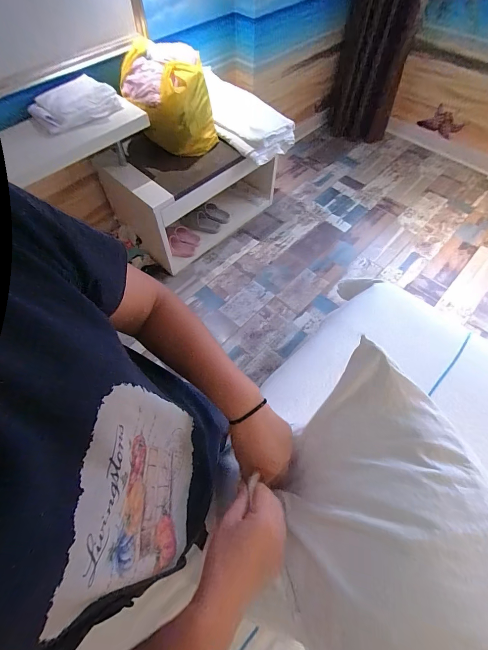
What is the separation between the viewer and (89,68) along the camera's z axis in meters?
1.07

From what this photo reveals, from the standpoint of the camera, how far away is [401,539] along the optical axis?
0.32 metres

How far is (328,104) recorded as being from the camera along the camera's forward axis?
6.480 ft

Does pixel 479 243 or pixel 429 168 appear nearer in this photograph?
pixel 479 243

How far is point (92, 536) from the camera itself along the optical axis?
21.5cm

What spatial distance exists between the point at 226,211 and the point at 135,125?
671mm

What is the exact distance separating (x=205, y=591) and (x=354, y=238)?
5.743 feet

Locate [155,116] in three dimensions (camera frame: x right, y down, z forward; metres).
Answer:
(-0.319, -0.751, 1.095)

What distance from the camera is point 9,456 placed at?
0.19 meters

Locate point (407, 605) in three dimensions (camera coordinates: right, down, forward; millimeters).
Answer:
(157, 270, 292)

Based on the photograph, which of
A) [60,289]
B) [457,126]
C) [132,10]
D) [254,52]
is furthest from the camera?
[457,126]

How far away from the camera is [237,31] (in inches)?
51.28

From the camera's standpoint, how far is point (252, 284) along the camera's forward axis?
1569mm

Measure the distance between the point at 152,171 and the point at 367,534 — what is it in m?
1.34

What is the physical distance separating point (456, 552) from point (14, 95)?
1507 millimetres

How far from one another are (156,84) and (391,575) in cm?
137.3

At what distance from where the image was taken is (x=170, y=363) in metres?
0.42

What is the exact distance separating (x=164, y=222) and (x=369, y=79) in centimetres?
170.4

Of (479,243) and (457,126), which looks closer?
(479,243)

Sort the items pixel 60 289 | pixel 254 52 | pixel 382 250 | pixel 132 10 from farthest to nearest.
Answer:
pixel 382 250
pixel 254 52
pixel 132 10
pixel 60 289

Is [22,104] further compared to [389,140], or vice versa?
[389,140]

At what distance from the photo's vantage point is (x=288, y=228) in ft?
5.62

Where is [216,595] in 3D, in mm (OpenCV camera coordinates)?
(-25, 250, 280)
